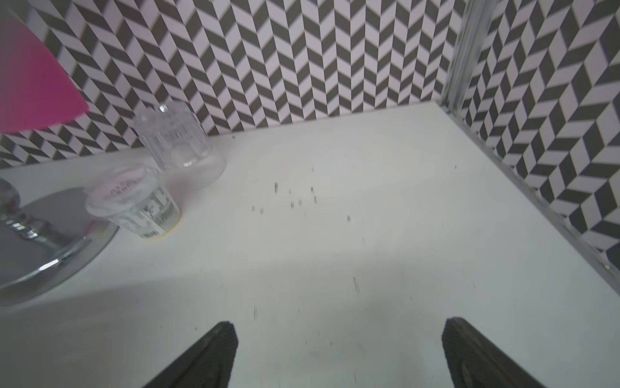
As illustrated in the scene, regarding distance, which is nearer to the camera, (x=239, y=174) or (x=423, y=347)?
(x=423, y=347)

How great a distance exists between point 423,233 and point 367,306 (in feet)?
0.354

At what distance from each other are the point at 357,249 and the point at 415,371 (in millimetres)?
108

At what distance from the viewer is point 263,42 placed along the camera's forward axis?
38.2 cm

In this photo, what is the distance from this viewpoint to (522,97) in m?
0.343

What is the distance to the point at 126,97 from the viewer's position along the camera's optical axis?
412 millimetres

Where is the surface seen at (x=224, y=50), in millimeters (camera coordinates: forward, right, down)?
(384, -158, -242)

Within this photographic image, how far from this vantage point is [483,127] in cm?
42.5

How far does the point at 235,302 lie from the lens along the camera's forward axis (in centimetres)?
21.4

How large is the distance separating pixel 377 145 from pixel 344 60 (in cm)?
17.0

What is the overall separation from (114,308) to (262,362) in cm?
16.4

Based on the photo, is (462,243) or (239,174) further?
(239,174)

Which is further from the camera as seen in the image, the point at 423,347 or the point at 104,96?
the point at 104,96

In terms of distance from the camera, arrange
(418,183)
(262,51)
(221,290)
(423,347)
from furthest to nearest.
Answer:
(262,51) > (418,183) > (221,290) > (423,347)

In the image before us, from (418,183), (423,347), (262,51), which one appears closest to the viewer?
(423,347)

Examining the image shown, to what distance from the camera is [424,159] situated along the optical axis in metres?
0.341

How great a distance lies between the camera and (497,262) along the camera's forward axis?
22.5cm

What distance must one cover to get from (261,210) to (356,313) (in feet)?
0.542

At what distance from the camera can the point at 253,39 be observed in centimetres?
37.8

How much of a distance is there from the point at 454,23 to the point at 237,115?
441mm

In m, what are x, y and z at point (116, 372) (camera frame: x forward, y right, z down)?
(0.183, -0.167, 0.138)

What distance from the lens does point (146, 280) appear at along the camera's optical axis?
0.773ft

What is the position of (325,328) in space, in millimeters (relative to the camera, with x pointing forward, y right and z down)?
(192, 11, 108)
